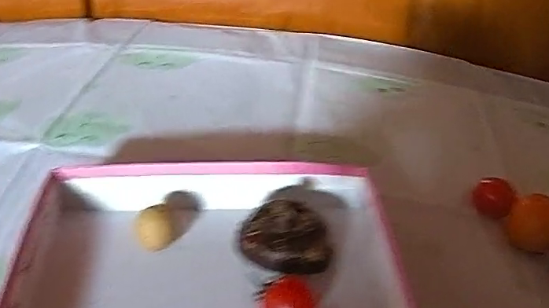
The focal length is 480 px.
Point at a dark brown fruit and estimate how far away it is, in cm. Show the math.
Position in the image: (285, 238)
Opposite edges: (241, 222), (334, 250)
Size in pixels = √((334 - 241)² + (250 - 222)²) = 97 px
Actual size ≈ 5.0 cm
Distance = focal length · actual size / size in pixels = 480 · 5.0 / 97 = 24.7 cm
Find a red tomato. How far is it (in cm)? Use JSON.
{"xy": [289, 303], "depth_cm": 21.5}
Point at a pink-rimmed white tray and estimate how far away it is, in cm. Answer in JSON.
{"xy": [9, 291], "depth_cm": 20.0}
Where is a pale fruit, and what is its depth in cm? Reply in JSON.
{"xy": [156, 226], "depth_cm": 24.7}
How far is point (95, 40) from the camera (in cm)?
44.8
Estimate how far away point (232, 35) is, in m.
0.47
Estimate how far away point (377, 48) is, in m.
0.47
